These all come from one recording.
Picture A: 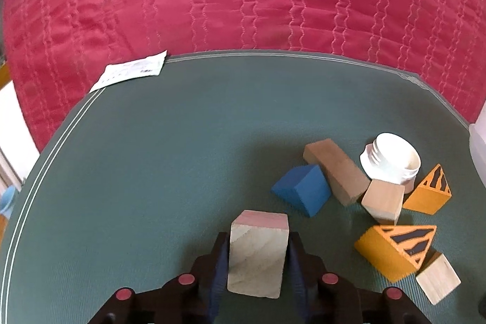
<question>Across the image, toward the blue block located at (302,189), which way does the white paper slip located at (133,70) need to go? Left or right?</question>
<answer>right</answer>
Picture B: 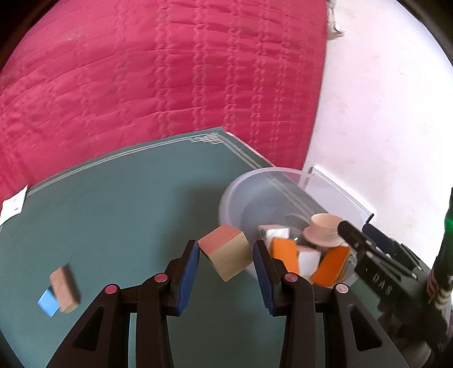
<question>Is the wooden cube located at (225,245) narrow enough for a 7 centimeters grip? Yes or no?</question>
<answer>yes</answer>
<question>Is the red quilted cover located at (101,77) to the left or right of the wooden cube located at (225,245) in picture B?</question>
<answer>left</answer>
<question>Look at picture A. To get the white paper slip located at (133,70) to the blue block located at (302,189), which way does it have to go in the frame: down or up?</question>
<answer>down</answer>
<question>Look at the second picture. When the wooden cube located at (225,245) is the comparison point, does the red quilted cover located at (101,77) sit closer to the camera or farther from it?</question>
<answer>farther</answer>
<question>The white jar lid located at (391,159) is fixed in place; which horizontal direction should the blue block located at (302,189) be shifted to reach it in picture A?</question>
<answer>right</answer>
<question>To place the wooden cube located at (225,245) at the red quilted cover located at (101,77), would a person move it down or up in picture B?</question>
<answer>up</answer>
